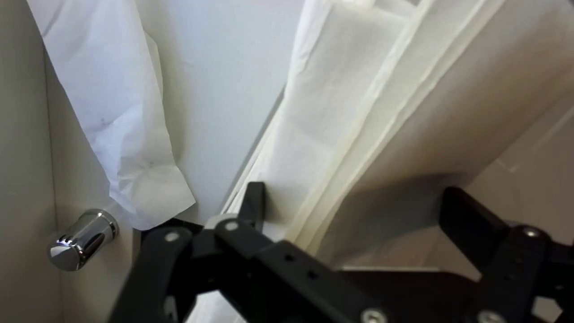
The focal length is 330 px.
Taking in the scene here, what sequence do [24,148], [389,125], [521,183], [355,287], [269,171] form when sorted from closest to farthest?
[355,287]
[389,125]
[269,171]
[521,183]
[24,148]

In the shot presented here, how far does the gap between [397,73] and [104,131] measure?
282 mm

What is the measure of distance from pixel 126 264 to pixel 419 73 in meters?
0.425

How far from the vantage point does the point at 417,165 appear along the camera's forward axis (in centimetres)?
13.8

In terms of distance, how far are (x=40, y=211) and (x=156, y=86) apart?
0.222 meters

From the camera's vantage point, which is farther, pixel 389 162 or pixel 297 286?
pixel 389 162

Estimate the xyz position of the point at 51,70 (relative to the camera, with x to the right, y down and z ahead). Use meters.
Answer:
(-0.239, -0.093, 0.331)

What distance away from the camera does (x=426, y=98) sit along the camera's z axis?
116 mm

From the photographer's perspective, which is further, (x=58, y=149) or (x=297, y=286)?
(x=58, y=149)

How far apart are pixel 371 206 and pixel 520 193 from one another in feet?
0.829

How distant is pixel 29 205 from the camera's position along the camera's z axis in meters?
0.358

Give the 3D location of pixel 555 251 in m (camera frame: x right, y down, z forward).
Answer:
(0.091, 0.030, 0.113)

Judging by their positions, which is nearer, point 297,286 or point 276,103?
point 297,286

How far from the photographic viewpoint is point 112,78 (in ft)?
0.942

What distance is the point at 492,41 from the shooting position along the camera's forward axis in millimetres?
107

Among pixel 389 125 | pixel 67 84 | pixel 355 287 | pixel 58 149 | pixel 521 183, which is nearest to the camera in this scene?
pixel 355 287

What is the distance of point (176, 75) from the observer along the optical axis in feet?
1.035

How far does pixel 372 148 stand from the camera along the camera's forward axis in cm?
12.5

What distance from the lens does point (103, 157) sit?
0.312 meters

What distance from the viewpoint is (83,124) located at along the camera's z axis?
0.303m

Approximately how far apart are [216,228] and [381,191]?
0.071m

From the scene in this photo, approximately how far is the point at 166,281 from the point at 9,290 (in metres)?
0.403

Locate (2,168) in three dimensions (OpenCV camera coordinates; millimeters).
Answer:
(-273, 5, 313)
